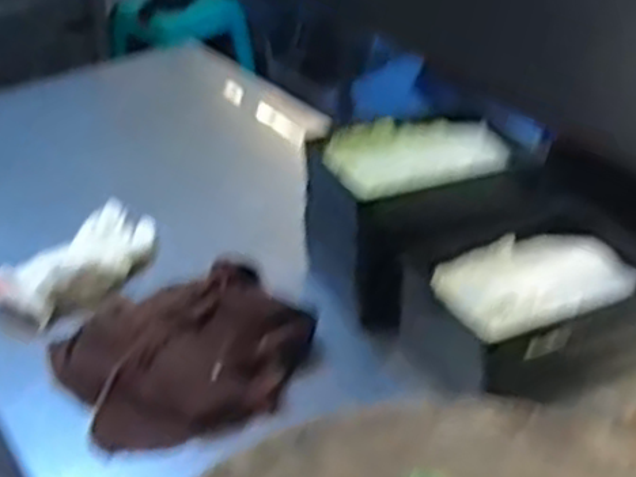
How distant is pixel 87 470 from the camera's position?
718 mm

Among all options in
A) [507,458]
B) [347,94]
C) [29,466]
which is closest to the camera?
[507,458]

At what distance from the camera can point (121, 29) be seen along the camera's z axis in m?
2.689

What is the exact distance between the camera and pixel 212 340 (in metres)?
0.796

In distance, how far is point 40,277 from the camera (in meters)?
0.877

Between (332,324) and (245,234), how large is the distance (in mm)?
568

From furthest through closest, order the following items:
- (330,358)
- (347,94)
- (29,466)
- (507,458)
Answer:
1. (347,94)
2. (330,358)
3. (29,466)
4. (507,458)

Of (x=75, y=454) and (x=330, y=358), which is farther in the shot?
(x=330, y=358)

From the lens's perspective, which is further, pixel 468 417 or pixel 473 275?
pixel 473 275

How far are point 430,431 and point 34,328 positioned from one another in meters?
0.412

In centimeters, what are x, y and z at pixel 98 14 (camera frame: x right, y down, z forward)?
(-64.5, -66.0, 264.2)

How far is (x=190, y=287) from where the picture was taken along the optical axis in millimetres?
850

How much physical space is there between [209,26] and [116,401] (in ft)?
6.073

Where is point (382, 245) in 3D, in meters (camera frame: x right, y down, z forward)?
(0.053, 0.005, 0.812)

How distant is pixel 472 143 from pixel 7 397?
482 millimetres

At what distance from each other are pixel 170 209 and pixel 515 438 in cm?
87.0

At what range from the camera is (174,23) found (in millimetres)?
2394

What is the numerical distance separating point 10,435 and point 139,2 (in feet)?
7.131

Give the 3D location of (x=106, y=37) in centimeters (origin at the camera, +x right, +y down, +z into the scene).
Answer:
(-62.6, -59.6, 266.8)

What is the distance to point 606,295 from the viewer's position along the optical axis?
30.90 inches

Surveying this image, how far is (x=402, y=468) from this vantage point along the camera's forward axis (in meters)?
0.571

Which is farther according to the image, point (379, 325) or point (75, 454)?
point (379, 325)

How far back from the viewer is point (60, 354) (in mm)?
816
